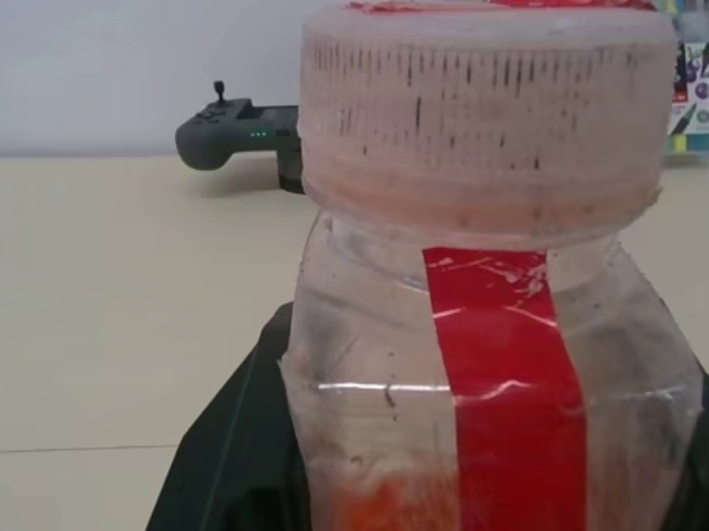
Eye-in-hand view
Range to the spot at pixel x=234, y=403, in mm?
The depth is 70 millimetres.
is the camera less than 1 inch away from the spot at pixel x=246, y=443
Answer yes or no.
No.
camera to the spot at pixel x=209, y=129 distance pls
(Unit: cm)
44.5 centimetres from the camera.
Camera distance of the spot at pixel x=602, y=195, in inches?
About 2.3 inches.
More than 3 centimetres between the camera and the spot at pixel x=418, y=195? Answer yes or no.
Yes.
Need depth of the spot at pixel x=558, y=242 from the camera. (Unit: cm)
Around 6.0 centimetres.
